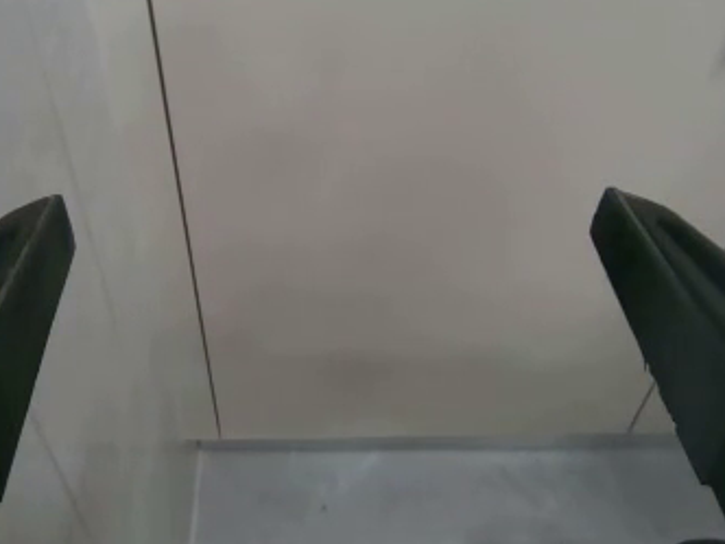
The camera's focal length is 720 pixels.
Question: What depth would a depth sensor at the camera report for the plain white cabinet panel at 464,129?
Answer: The distance between the lens and the plain white cabinet panel at 464,129 is 43.6 cm.

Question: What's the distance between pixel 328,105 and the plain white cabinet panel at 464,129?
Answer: The 3D distance between pixel 328,105 and the plain white cabinet panel at 464,129 comes to 8.6 cm.

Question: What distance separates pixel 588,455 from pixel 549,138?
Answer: The real-world distance between pixel 588,455 and pixel 549,138 is approximately 48.3 cm.

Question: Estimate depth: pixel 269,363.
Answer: Measured from the camera, pixel 269,363 is 59.1 cm away.

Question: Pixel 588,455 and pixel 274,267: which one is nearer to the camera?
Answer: Depth-wise, of pixel 588,455 and pixel 274,267, the nearer is pixel 274,267.

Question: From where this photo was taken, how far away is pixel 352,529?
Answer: The z-distance from the camera to pixel 352,529 is 73.7 cm.

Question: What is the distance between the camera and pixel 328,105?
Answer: The depth at pixel 328,105 is 41.2 cm.

